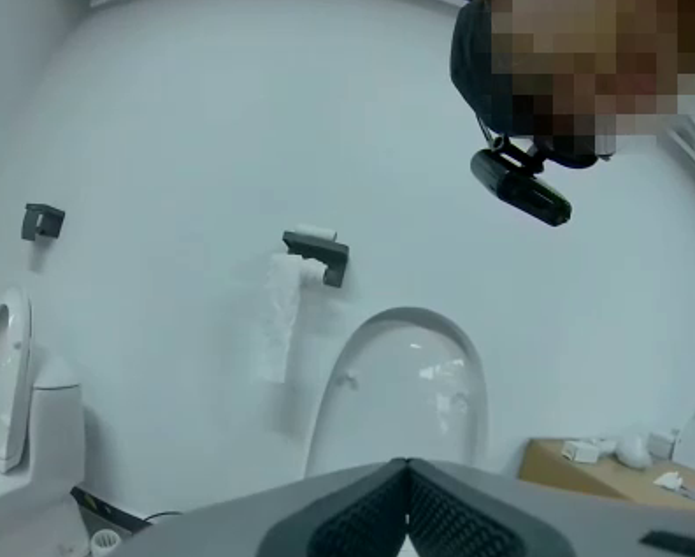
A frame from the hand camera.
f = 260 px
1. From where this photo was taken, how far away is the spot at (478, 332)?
The photo places the spot at (478, 332) at a depth of 0.711 meters.
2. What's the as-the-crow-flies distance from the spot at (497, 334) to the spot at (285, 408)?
The distance separating the spot at (497, 334) and the spot at (285, 408) is roughly 0.669 meters.
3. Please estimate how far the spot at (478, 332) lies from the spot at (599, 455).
The 3D distance between the spot at (478, 332) and the spot at (599, 455) comes to 0.627 meters.
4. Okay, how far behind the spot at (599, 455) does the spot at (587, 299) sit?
The additional distance from the camera to the spot at (587, 299), beyond the spot at (599, 455), is 0.227 meters.
